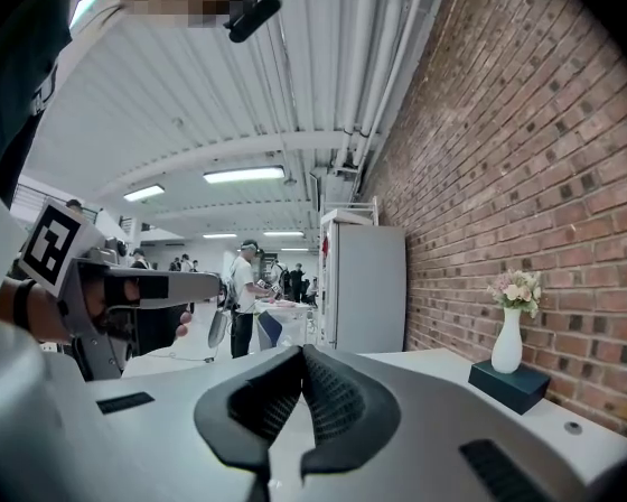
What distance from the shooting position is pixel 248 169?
2.152 meters

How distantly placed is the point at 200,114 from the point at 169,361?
3115mm

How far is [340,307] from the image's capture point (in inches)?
44.23

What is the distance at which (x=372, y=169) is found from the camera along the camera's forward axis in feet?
7.188

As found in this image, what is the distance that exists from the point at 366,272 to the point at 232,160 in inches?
105.69

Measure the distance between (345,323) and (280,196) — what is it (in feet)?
10.691

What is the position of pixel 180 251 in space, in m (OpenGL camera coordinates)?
(-3.797, 0.020, -4.096)

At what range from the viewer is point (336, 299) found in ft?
3.704

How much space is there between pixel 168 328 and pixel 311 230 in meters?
4.188

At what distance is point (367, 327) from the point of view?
1.100 m

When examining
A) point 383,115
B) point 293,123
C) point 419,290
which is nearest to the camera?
point 419,290

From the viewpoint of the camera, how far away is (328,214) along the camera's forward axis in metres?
1.270

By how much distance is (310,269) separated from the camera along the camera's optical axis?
4166 millimetres

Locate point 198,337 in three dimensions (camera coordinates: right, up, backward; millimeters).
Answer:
(-1974, -1495, -2367)

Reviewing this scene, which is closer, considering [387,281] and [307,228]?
[387,281]

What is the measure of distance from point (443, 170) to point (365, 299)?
946mm

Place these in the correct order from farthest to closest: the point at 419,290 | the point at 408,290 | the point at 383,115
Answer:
the point at 383,115
the point at 408,290
the point at 419,290

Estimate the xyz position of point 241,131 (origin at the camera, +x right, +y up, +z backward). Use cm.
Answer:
(-94.4, 162.0, -192.5)

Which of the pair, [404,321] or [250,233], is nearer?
[404,321]

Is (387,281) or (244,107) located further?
(244,107)

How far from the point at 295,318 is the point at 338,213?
4.935 feet

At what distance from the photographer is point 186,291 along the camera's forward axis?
0.127 meters

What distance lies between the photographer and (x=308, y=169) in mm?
2818
